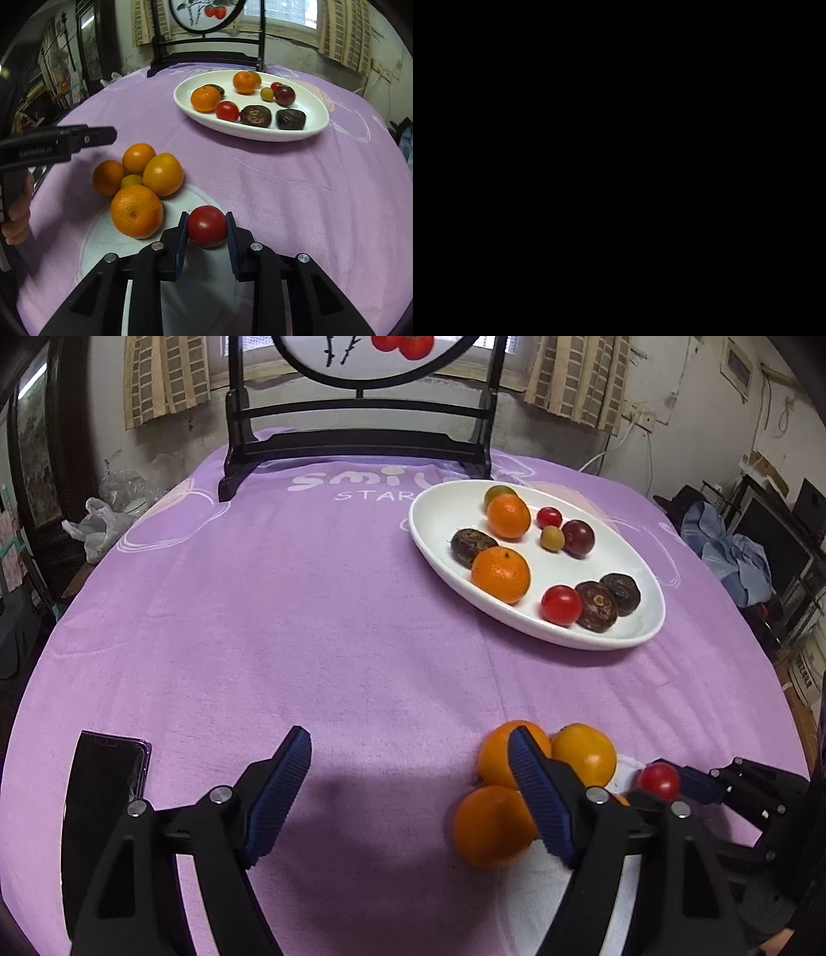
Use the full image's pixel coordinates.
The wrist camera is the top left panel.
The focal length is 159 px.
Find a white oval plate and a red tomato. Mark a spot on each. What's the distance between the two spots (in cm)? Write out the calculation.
White oval plate: at (258, 134), depth: about 15.1 cm
Red tomato: at (206, 225), depth: about 10.2 cm
Difference across the image: about 9.1 cm
Depth difference = 15.1 - 10.2 = 4.9 cm
Straight-line distance = sqrt(difference across the image^2 + depth difference^2) = sqrt(9.1^2 + 4.9^2) = 10.3 cm
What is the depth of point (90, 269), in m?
0.099
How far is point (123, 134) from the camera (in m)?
0.215
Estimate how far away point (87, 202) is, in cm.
14.5
